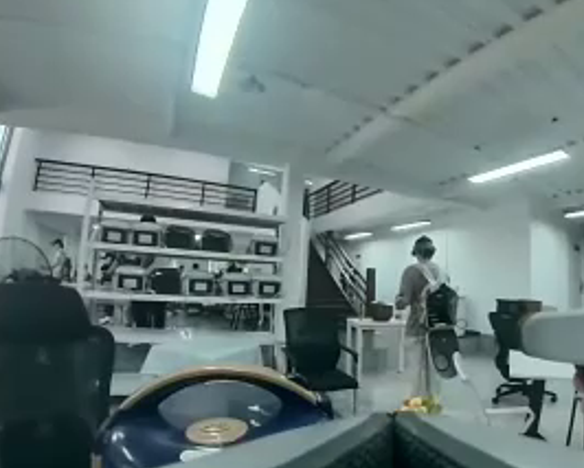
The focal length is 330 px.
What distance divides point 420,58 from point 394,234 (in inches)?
164.81

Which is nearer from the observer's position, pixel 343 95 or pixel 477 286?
pixel 343 95

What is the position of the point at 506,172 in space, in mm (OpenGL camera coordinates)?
(2242, 709, -3024)

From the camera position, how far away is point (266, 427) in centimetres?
33.6

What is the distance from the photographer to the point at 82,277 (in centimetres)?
276.7

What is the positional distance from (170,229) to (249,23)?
6.374 feet

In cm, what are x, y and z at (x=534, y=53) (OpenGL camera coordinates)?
(147.1, 122.1, -161.6)

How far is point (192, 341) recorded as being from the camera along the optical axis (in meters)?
2.780

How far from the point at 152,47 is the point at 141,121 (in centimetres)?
124.1

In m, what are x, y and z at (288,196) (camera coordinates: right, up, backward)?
(-0.045, 0.440, -3.972)

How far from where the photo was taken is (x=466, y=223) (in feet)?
16.451

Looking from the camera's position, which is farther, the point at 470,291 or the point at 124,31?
the point at 470,291

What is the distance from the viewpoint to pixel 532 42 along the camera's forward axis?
156.4 centimetres

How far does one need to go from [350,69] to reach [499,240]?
3727 mm

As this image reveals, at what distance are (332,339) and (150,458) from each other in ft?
8.549

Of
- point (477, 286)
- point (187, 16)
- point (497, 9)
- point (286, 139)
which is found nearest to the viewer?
point (497, 9)

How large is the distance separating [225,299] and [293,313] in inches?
30.28

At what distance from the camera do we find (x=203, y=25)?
5.603 ft

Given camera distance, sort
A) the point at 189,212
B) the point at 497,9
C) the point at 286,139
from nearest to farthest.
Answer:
the point at 497,9 → the point at 189,212 → the point at 286,139

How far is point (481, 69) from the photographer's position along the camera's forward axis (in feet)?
6.441

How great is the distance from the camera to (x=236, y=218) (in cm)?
360.6

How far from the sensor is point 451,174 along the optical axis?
429.3cm

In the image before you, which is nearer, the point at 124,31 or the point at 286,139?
the point at 124,31
